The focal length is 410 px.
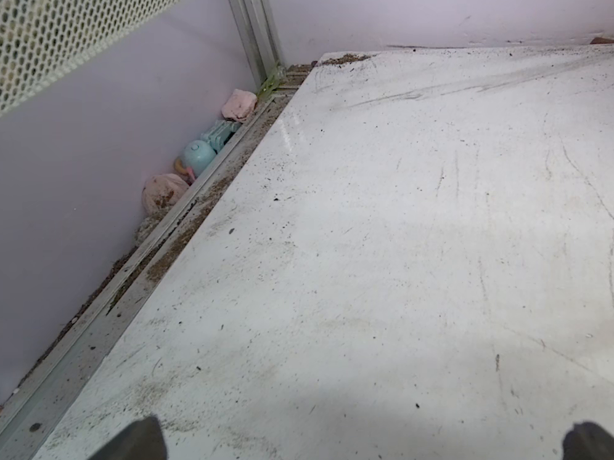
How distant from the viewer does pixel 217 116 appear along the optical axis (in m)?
0.45

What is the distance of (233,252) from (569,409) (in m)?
0.20

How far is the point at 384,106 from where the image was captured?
0.35 metres

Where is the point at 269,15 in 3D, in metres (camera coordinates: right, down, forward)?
(-0.040, -0.226, 0.468)

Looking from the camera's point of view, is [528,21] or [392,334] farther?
[528,21]

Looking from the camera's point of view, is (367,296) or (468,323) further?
(367,296)

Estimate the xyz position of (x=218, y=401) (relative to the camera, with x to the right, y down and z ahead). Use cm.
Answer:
(-4.0, 7.7, 21.1)

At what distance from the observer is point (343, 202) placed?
11.15 inches

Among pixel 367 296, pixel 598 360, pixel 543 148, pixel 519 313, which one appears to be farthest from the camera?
pixel 543 148

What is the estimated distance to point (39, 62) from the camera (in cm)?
16.6

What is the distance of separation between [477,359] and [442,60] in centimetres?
29.4

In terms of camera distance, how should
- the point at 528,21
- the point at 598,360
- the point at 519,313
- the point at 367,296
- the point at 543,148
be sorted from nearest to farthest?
1. the point at 598,360
2. the point at 519,313
3. the point at 367,296
4. the point at 543,148
5. the point at 528,21

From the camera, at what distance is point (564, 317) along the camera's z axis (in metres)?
0.18

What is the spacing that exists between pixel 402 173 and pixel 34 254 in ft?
0.84

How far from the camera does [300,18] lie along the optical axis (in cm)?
45.7

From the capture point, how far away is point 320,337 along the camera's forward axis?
21.8 centimetres

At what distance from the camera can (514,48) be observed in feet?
1.20

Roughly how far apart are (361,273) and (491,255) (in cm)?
7.4

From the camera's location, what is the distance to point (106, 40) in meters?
0.19

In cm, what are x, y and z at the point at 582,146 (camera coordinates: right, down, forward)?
(18.7, -5.3, 25.6)

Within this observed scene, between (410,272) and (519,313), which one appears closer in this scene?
(519,313)

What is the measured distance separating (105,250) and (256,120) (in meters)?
0.17

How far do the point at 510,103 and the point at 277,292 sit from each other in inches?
9.02
